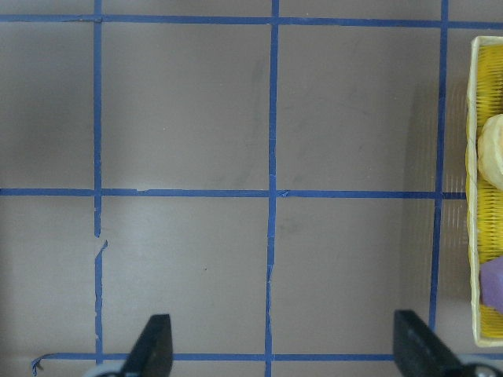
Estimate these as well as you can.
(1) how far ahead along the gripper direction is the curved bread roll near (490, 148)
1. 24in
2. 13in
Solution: 2
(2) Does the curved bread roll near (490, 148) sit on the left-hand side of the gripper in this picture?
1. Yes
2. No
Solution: 2
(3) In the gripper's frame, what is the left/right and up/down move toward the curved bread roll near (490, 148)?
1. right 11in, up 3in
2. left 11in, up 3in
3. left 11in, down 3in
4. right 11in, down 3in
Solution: 1
